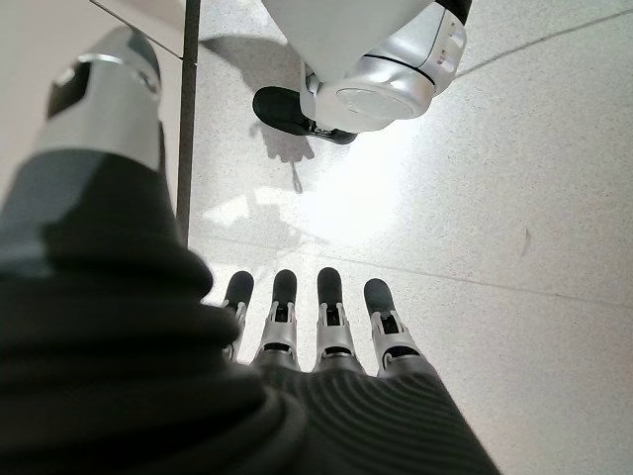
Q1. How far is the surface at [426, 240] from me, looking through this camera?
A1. Approx. 574 mm.

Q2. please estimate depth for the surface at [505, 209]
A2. Approx. 556 mm.

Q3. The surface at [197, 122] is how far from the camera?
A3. Approx. 535 mm.

